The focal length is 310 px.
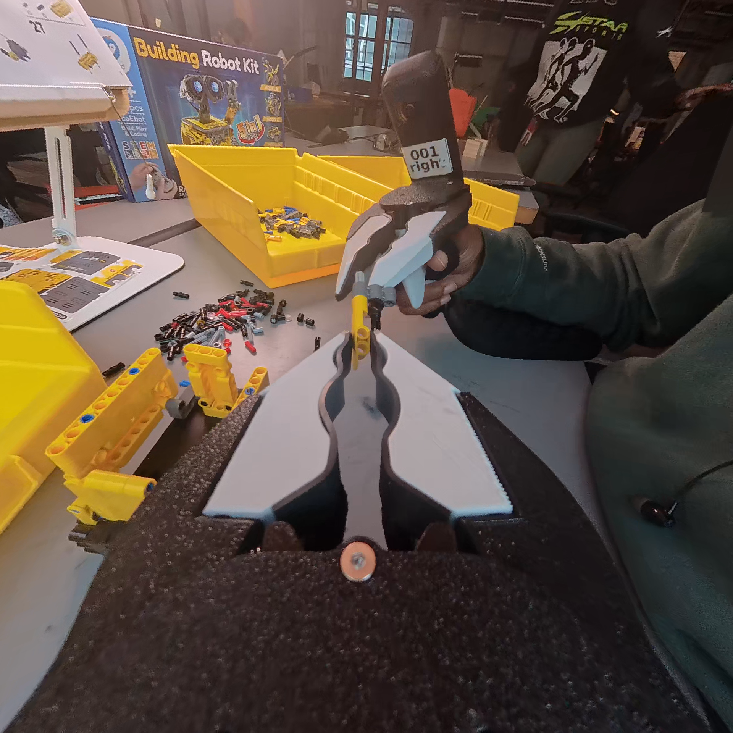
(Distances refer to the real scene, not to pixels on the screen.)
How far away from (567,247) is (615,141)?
471.8cm

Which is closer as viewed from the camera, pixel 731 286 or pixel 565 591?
pixel 565 591

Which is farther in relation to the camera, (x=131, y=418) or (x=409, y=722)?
(x=131, y=418)

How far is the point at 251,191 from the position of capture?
548 millimetres

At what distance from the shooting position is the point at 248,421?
0.282 feet

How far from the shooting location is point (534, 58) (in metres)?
1.364

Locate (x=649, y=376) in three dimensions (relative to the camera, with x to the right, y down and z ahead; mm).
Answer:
(230, 9, 249)

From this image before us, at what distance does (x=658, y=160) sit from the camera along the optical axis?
1.007 m

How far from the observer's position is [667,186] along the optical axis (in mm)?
937

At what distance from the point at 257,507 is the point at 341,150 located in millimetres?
1069

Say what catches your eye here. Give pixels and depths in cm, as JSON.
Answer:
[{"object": "kit box", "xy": [190, 107], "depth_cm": 52.3}, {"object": "small yellow beam", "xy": [359, 317], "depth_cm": 15.2}, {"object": "grey table", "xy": [496, 376], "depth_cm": 31.6}, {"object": "booklet stand", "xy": [59, 59], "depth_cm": 27.3}]

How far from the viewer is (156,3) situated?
482 millimetres

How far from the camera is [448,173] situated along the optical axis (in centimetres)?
26.9

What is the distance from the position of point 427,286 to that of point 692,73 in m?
6.231

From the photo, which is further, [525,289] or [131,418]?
[525,289]

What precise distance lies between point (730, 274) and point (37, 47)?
0.608 m

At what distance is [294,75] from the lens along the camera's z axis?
3290 millimetres

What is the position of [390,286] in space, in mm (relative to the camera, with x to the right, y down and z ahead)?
(16, -53, 203)
